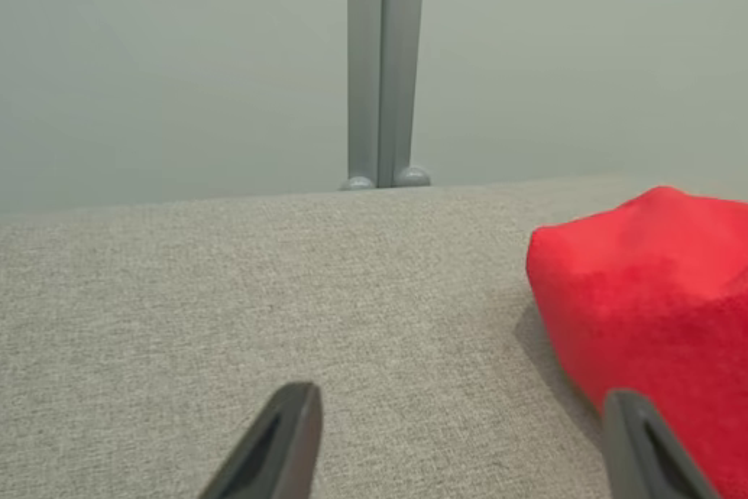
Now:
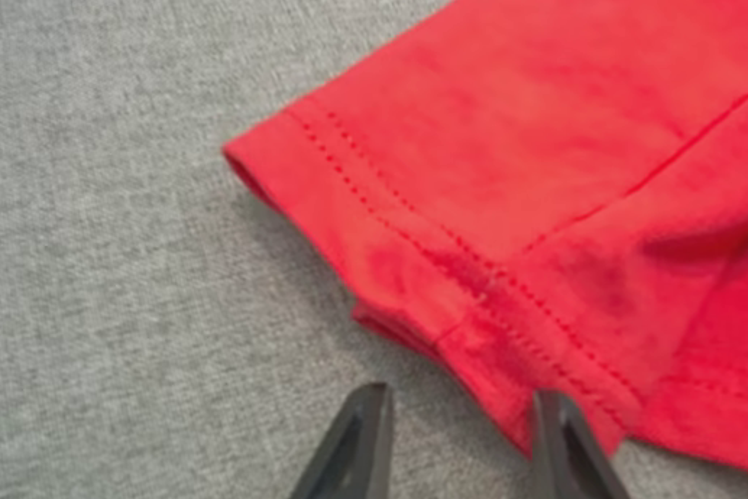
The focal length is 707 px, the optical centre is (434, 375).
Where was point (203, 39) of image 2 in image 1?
out of view
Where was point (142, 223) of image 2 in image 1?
out of view
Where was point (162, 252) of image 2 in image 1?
out of view
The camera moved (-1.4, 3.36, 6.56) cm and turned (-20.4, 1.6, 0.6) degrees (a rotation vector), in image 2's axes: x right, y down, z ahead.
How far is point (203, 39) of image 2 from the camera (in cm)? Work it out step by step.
Same point in image 1: out of view, so can't triangulate
Depth ≈ 14.6 cm
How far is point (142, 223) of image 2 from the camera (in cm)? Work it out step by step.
Same point in image 1: out of view, so can't triangulate
Depth ≈ 12.3 cm
